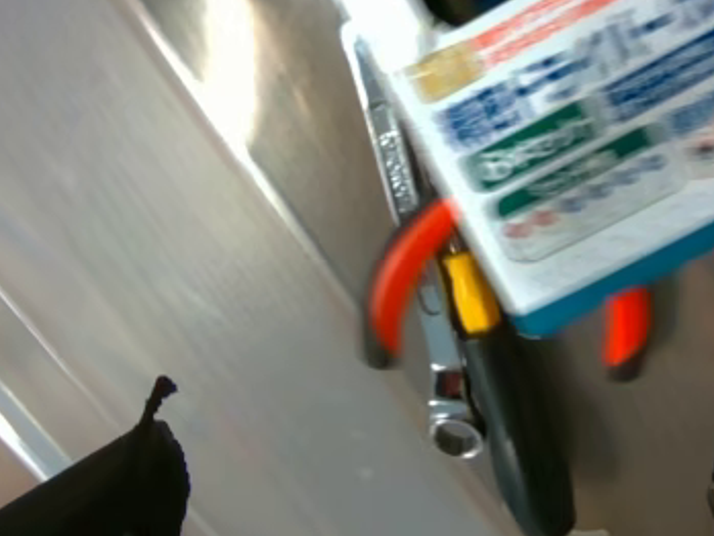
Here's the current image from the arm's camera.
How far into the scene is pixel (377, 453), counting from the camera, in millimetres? Around 250 millimetres
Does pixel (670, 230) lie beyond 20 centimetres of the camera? No
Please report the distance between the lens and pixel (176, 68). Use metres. Around 0.204 metres
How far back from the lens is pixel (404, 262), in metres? Around 0.186 metres
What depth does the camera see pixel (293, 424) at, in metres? Around 0.258 metres
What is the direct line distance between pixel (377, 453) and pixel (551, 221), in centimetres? Around 13.6 centimetres
